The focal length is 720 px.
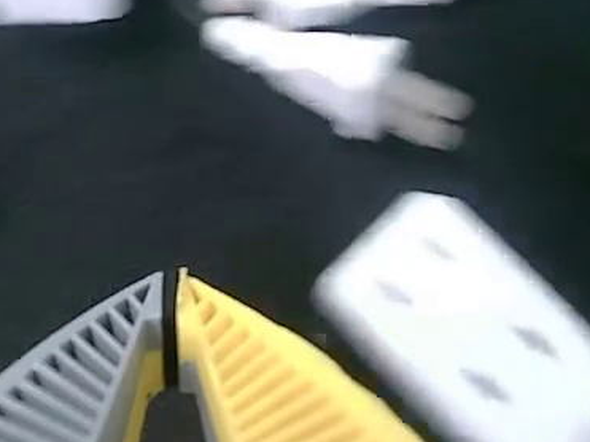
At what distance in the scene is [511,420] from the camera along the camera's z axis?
133 millimetres

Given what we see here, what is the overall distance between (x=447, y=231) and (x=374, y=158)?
29 mm

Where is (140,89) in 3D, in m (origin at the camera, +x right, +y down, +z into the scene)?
(-0.035, -0.030, 0.160)

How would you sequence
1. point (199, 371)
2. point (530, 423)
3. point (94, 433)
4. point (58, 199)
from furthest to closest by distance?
point (58, 199) > point (530, 423) > point (199, 371) > point (94, 433)

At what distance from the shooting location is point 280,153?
15.9cm

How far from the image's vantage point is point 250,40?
15.6 cm

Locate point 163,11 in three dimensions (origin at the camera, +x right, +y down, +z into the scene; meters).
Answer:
(-0.031, -0.049, 0.164)

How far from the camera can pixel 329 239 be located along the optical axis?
0.513 ft

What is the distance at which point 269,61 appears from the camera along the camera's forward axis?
6.15 inches

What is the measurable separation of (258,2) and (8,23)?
0.059 metres

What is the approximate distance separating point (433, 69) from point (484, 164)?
2.4cm

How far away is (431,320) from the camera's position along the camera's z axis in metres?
0.135

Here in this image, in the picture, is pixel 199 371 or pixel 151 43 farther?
pixel 151 43

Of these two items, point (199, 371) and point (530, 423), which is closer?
point (199, 371)

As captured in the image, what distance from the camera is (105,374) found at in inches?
3.98

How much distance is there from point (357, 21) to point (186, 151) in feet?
0.163

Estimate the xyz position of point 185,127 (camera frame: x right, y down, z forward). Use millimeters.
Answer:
(-24, -21, 159)

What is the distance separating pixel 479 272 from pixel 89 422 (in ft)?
0.251

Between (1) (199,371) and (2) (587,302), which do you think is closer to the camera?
(1) (199,371)

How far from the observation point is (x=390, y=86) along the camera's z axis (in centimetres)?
14.5

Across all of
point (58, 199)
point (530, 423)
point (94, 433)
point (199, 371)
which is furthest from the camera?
point (58, 199)

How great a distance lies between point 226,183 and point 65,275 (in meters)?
0.040

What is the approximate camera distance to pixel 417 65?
0.165 metres
